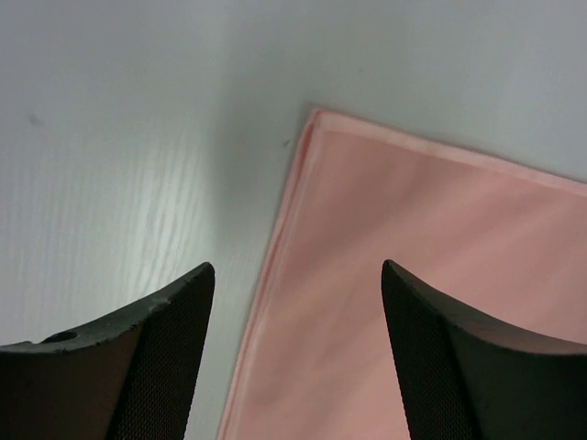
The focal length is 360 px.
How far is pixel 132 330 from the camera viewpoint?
0.080 metres

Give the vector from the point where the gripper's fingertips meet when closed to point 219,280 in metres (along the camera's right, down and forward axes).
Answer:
(-0.046, 0.017, 0.067)

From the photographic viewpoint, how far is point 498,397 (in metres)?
0.061

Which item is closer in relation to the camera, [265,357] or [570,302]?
[265,357]

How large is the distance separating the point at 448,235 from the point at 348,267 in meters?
0.069

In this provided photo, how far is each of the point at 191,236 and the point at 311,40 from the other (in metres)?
0.126

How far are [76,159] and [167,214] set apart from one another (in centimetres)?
5.4

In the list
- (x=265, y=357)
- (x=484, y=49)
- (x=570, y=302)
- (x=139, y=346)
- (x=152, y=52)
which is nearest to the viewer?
(x=139, y=346)

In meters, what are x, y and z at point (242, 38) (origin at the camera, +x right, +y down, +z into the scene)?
(-0.029, -0.095, 0.185)

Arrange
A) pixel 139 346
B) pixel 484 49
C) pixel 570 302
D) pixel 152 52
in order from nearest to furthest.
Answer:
pixel 139 346
pixel 152 52
pixel 484 49
pixel 570 302

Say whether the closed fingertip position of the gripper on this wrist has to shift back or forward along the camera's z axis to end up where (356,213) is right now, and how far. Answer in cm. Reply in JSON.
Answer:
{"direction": "forward", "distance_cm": 6.8}

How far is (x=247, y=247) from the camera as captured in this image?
213 millimetres

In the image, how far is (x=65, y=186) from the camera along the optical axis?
190mm

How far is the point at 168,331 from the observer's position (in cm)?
9.9

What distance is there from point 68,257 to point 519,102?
0.279 m

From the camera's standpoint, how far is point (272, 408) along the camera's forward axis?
24.5 centimetres

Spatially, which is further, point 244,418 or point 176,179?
point 244,418

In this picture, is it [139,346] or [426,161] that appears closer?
[139,346]

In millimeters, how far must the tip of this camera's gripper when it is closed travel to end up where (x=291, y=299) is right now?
82

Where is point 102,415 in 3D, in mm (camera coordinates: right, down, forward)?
(-38, 38, 69)

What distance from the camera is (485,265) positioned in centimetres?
24.1

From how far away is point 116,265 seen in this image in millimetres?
205

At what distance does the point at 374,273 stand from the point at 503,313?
10.4 cm

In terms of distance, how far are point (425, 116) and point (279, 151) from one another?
8.8cm

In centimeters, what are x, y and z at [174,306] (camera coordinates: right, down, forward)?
(-3.6, 2.4, 10.3)

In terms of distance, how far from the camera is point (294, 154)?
0.667ft

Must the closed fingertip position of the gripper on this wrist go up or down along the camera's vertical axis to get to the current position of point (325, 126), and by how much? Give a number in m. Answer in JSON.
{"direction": "up", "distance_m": 0.072}
